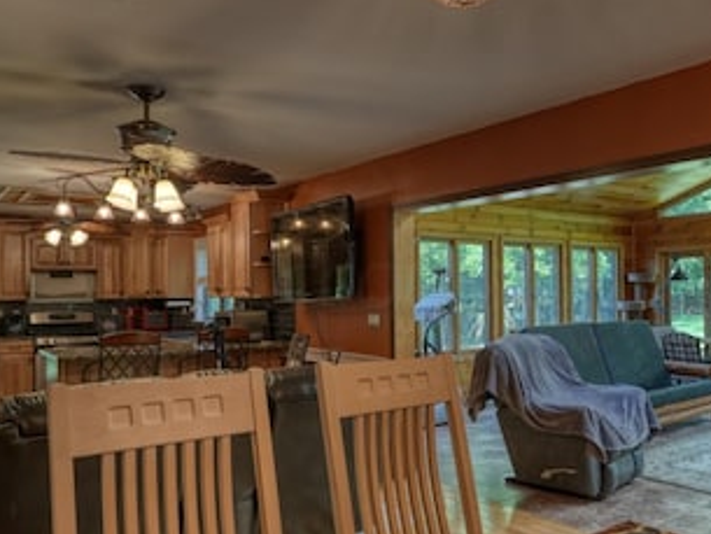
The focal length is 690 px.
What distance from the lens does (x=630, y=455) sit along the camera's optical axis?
4.36 metres

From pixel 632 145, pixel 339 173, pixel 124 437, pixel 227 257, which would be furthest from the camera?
pixel 227 257

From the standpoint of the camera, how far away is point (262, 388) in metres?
1.38

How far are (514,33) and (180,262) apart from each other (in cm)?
705

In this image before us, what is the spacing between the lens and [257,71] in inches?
134

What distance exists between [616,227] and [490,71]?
275 inches

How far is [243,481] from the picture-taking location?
10.1 ft

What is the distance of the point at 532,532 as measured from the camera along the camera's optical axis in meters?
3.59

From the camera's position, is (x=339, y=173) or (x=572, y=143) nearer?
(x=572, y=143)

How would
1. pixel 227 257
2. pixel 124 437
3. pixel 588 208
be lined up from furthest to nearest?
pixel 588 208 → pixel 227 257 → pixel 124 437

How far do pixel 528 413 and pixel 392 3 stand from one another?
273 centimetres

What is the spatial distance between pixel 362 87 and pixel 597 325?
338 cm

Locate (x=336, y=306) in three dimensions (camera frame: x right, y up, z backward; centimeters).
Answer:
(-14, -36, -622)

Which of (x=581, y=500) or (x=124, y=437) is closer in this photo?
(x=124, y=437)

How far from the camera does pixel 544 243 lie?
8.74 meters

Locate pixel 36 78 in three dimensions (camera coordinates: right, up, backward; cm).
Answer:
(-151, 91, -354)

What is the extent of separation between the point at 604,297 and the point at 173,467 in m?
9.13

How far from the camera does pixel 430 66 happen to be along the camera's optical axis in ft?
10.8

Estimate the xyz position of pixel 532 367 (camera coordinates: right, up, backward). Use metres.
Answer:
(1.22, -0.69, -4.59)

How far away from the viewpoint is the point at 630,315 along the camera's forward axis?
970cm

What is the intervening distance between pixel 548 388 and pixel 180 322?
236 inches

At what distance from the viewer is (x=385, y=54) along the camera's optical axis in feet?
10.3

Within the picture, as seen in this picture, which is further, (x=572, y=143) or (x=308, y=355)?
(x=308, y=355)
